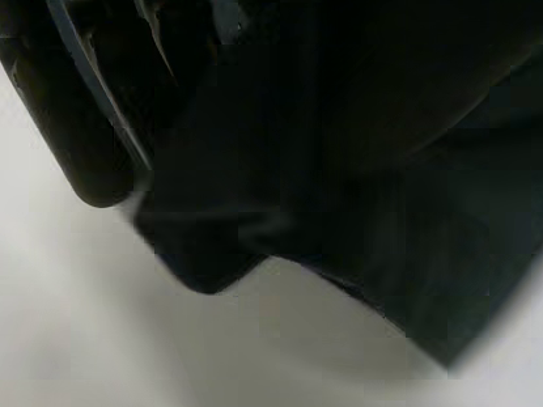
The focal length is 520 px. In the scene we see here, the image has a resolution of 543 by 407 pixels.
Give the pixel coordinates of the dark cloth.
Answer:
(408, 139)

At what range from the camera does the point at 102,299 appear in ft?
1.170

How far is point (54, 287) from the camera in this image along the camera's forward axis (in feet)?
1.194

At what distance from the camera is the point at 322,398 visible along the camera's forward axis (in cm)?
32.2

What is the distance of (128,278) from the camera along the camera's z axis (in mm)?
362

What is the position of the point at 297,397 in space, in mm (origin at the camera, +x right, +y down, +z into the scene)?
(16, 121, 323)

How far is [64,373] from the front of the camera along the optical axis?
337mm

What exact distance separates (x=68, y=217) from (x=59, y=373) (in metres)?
0.116

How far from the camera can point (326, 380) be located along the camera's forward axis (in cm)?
32.6

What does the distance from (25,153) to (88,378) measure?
0.652ft

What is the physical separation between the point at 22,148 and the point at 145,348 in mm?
209

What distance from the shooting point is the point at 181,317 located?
0.346 meters

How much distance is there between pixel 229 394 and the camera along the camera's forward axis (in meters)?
0.325

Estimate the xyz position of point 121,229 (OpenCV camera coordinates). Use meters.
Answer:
(-0.113, 0.019, 0.379)

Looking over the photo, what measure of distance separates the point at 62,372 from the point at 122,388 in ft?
0.146
